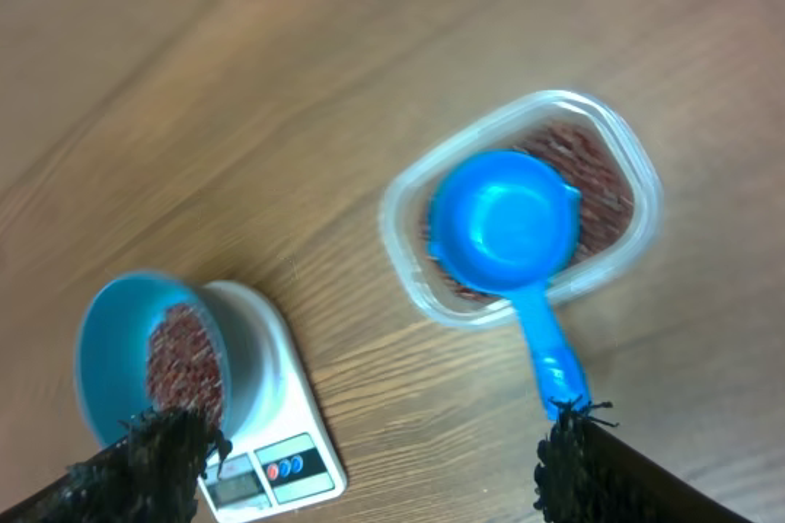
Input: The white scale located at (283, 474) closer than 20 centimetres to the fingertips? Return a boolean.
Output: false
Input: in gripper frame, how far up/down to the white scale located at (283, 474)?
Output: down 28.0 centimetres
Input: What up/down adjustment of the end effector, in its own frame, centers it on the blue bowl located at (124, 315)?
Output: down 14.8 centimetres
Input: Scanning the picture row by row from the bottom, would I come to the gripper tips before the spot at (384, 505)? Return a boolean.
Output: false
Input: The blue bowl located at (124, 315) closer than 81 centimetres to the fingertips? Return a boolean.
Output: true
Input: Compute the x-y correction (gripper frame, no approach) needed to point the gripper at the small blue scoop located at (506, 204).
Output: right 8.5 centimetres, then down 3.0 centimetres
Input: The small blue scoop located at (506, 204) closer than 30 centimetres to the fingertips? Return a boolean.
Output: true
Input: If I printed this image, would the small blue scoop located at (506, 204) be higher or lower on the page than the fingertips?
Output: higher
